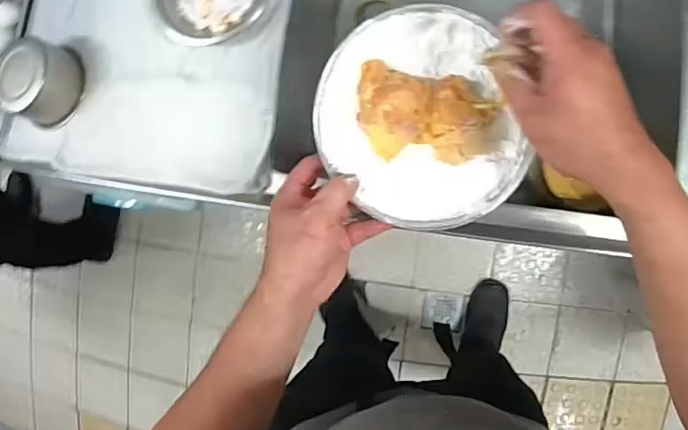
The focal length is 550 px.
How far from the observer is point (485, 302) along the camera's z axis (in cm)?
149.0

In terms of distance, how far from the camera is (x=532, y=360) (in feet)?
4.944

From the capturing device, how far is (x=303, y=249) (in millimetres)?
460

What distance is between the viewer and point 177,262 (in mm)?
1697

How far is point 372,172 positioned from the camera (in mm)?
509

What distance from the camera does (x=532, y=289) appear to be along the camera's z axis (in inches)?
59.90

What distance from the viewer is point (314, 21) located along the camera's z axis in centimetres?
98.9

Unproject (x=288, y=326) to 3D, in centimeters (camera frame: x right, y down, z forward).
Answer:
(-4.8, 9.5, 46.0)

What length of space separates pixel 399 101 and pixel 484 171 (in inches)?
4.23

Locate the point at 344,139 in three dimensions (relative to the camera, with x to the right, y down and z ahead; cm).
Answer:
(0.0, -6.9, 50.2)

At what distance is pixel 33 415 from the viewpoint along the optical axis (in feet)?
6.351

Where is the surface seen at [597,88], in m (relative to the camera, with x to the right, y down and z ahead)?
(0.167, -0.083, 0.331)

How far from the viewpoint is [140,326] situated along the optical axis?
1729 mm
